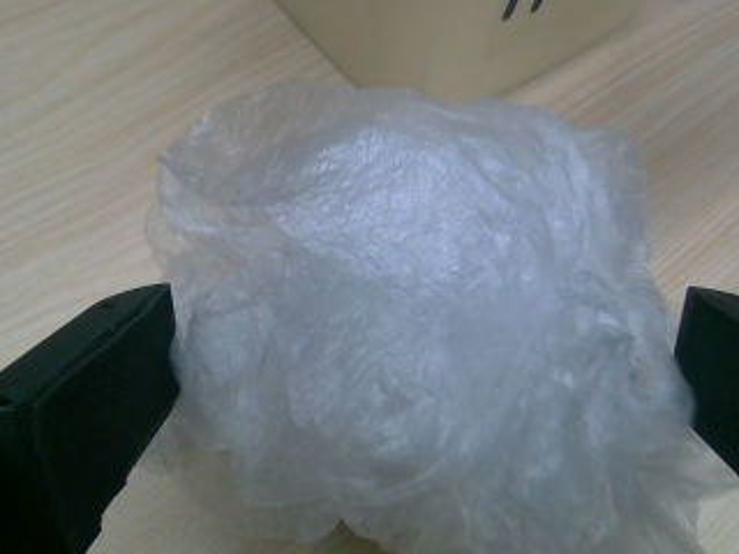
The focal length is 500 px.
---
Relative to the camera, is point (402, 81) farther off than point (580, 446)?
Yes.
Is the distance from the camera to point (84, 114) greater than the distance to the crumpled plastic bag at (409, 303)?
Yes.
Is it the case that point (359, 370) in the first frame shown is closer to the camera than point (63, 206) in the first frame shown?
Yes.
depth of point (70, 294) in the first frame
About 0.164 m from the camera.
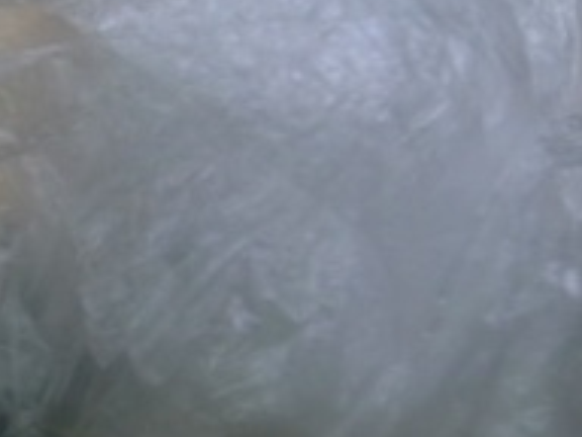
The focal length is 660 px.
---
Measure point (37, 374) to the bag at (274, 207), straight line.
It comes to 0.030 m.
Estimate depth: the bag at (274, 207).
Around 0.070 m.
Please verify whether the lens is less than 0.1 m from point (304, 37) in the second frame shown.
Yes.
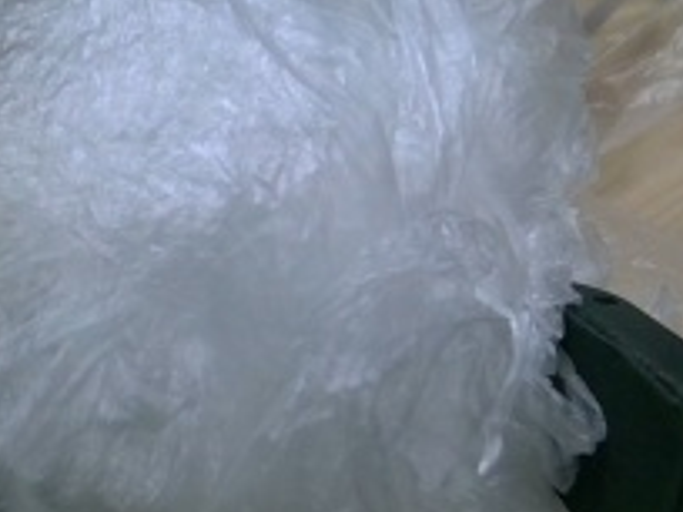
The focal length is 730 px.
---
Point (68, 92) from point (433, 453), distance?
Around 0.052 m, point to point.
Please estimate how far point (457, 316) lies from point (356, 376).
Somewhere around 0.012 m.
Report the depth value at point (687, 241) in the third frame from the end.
Close to 0.177 m.
